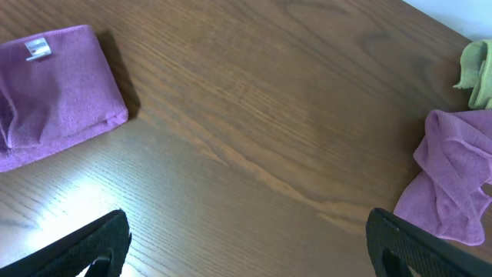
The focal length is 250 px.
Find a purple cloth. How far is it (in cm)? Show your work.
Pixel: (62, 105)
Opposite edges: (27, 37), (66, 147)
Size in the image = √((66 − 27)² + (147 − 37)²) = 117 px
True size ≈ 13.2 cm
Depth = focal length × true size ÷ size in the image = 250 × 13.2 ÷ 117 = 28.2 cm
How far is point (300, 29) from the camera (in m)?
0.36
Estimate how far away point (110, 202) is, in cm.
32.0
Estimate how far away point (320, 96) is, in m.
0.36
